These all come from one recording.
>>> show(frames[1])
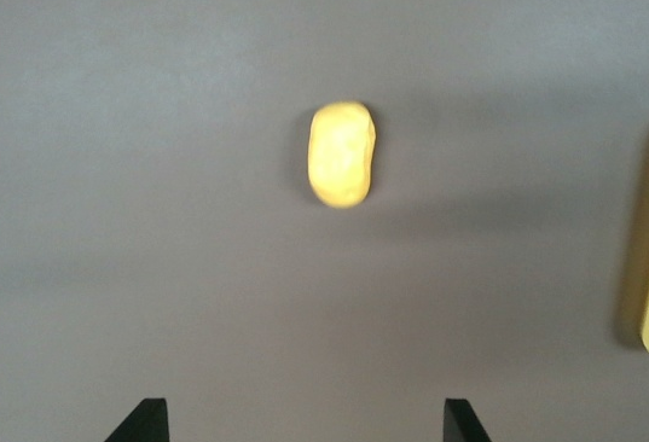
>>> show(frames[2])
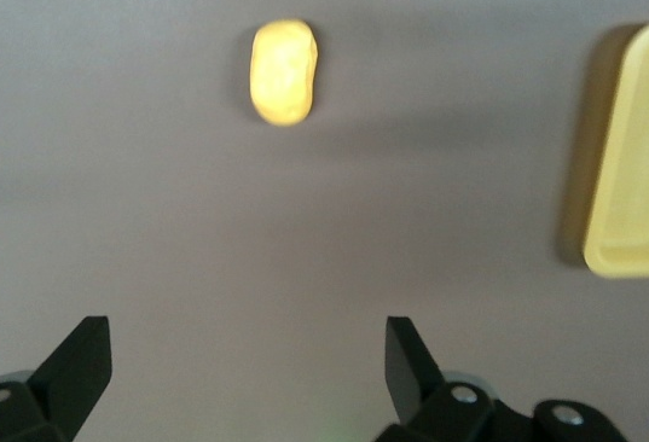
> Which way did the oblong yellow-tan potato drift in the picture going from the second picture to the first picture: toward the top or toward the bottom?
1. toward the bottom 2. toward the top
1
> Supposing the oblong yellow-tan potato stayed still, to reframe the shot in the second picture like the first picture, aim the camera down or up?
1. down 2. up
2
